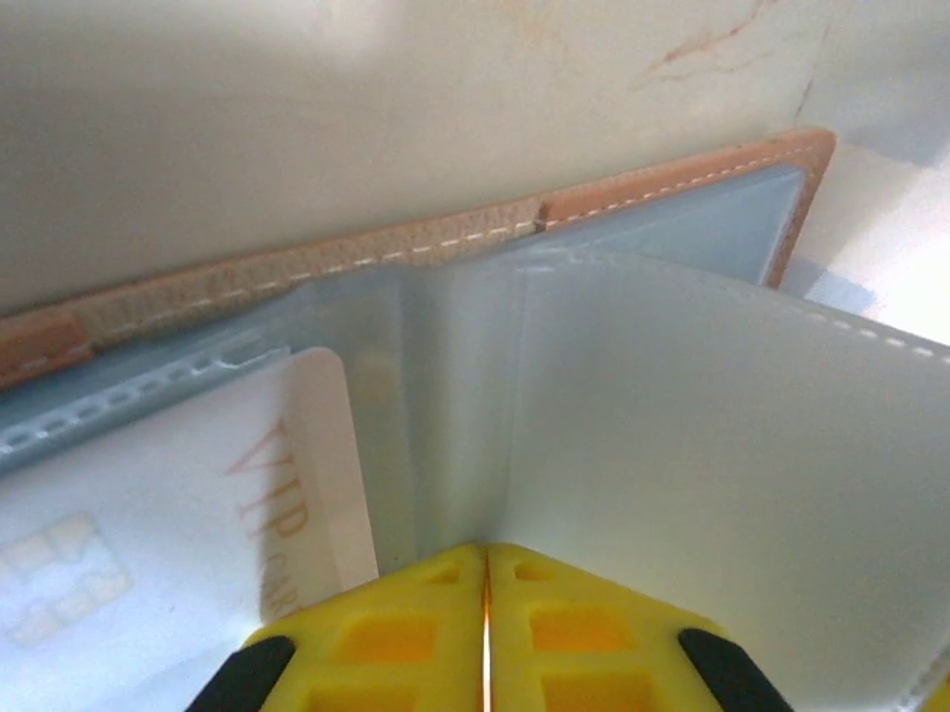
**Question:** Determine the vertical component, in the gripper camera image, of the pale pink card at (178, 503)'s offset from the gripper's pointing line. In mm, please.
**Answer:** up: 33

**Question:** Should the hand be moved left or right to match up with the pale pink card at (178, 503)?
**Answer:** left

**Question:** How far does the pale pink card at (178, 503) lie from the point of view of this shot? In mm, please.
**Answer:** 58

